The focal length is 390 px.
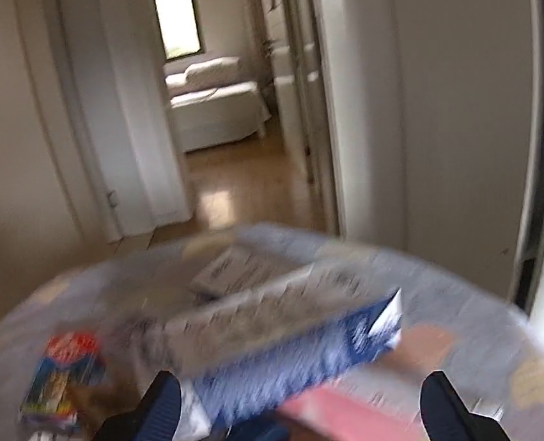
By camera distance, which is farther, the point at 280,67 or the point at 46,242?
the point at 280,67

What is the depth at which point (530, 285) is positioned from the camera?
1.734ft

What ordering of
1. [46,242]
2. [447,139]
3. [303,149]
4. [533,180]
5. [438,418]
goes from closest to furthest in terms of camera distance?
[438,418] < [533,180] < [447,139] < [46,242] < [303,149]

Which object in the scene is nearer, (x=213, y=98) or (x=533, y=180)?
(x=533, y=180)

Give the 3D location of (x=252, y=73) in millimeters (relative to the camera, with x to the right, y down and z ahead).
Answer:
(-253, -1789, 4528)

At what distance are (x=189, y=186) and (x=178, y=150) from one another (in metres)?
0.285

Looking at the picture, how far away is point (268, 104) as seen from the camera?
389.6 centimetres

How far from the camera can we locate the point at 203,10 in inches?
171.49

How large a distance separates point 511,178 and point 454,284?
340 millimetres

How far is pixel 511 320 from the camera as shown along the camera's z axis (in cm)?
24.9

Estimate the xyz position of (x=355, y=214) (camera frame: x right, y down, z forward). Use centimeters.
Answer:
(23.5, -2.1, 110.7)

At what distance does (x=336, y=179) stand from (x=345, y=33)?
1.310 feet

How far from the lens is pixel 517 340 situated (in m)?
0.232

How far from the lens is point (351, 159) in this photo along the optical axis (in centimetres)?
103.1

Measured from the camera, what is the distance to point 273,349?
16.9 centimetres

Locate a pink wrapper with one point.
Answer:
(350,416)

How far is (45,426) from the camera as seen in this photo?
0.738 feet

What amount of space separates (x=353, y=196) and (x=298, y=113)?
5.075 ft

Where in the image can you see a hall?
(209, 90)
